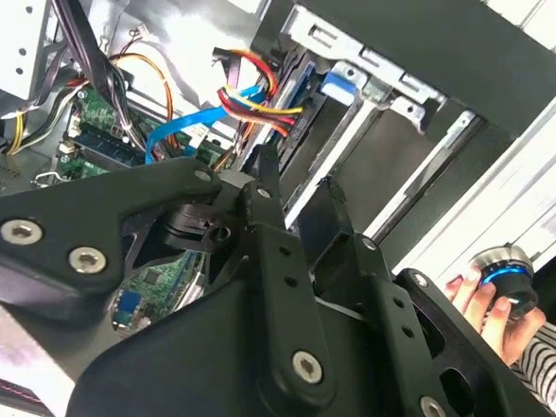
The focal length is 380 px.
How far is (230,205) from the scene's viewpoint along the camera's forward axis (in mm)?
111

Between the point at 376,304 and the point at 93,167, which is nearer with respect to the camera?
the point at 376,304

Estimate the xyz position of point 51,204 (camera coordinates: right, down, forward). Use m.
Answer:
(-0.044, -0.001, 0.071)

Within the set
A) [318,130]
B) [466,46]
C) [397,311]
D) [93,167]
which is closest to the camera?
[397,311]

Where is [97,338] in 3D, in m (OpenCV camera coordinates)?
(-0.032, 0.023, 0.065)

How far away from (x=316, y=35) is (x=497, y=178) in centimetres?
31.0

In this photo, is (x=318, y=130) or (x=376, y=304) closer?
(x=376, y=304)

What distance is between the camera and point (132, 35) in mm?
310

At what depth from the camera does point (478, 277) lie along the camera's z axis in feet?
1.384

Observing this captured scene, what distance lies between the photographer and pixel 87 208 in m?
0.075

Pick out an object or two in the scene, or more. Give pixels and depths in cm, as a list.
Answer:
- knob (502,269): 41.7 cm

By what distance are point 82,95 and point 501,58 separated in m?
0.319

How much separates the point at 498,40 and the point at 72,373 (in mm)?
185

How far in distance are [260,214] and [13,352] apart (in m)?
0.063

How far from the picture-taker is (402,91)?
0.172 m

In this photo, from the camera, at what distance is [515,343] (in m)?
0.437

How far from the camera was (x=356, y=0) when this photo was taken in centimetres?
14.9

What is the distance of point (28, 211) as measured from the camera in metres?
0.067
